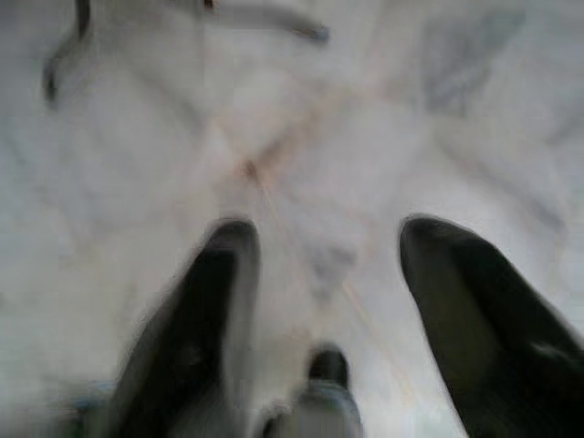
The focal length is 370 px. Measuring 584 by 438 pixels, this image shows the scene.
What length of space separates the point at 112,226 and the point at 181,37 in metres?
0.45

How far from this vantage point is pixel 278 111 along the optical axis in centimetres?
75.7

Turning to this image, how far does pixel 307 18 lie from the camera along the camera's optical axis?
801 millimetres

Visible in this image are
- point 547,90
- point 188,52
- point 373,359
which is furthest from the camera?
point 188,52

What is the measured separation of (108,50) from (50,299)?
574mm

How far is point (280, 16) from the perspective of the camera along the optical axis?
810 mm

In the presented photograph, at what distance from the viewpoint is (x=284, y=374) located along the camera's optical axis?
2.039 ft

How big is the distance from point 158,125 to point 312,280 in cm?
47.6

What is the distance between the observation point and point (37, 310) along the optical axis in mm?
780

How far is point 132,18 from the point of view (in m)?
0.87

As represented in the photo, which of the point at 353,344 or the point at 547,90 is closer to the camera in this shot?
the point at 353,344

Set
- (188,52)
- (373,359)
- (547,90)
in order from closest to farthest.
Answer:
(373,359) < (547,90) < (188,52)

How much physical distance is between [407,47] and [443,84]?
0.11 m

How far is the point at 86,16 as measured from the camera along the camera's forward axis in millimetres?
674

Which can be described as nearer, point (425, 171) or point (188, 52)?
point (425, 171)

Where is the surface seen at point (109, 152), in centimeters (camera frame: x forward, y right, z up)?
(81.3, -40.0, 13.9)

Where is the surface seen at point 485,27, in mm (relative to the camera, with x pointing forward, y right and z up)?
(753, 398, 385)

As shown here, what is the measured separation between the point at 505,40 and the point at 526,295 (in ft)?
2.86

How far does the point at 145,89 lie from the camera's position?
825mm

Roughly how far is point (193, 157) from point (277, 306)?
13.99 inches

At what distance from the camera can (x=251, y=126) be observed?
0.76 metres

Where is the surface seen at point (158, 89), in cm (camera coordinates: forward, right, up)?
(82.0, -29.5, 28.0)

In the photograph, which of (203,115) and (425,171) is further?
(203,115)
